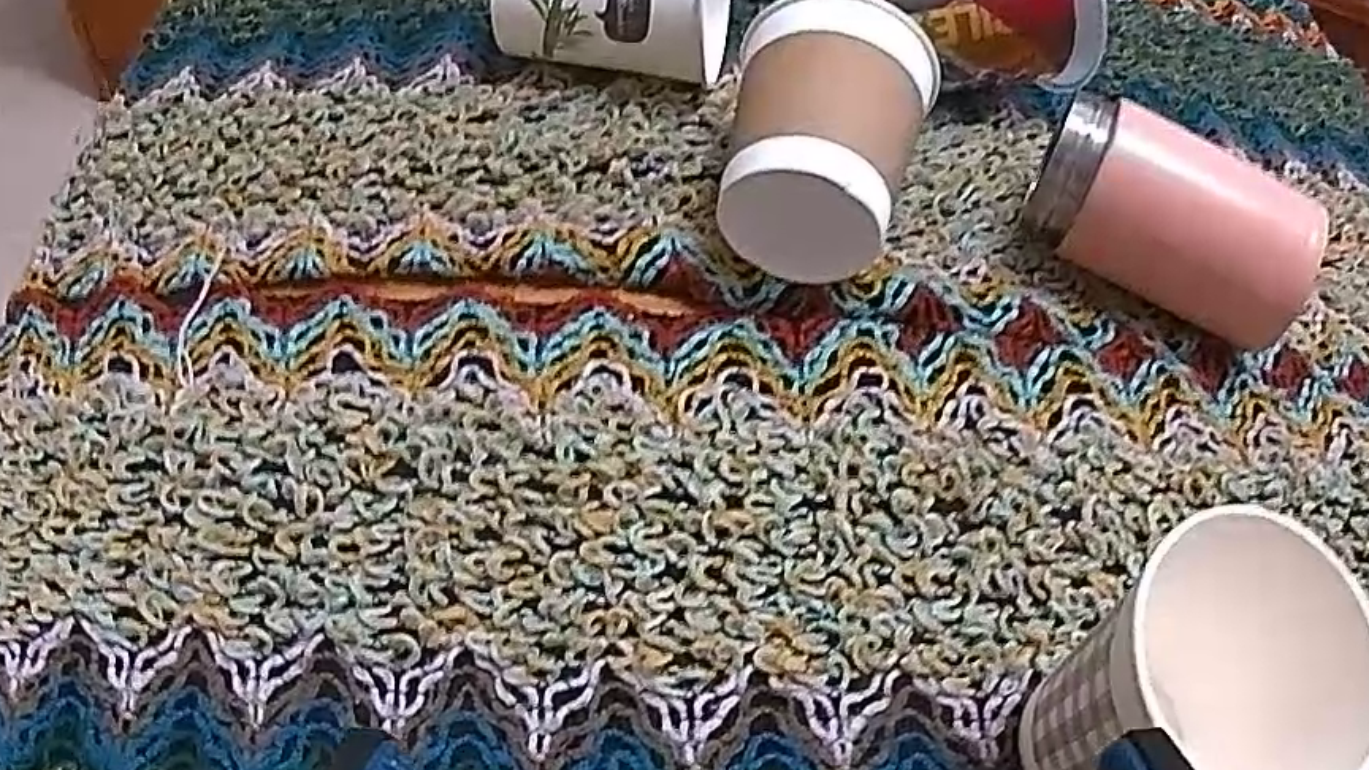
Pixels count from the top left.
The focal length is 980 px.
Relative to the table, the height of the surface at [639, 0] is 4.7 cm.
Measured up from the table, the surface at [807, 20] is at 6.5 cm.
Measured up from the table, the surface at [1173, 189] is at 5.5 cm.
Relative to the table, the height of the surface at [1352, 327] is 0.0 cm.
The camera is 25.1 cm above the table.
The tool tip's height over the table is 12.1 cm.
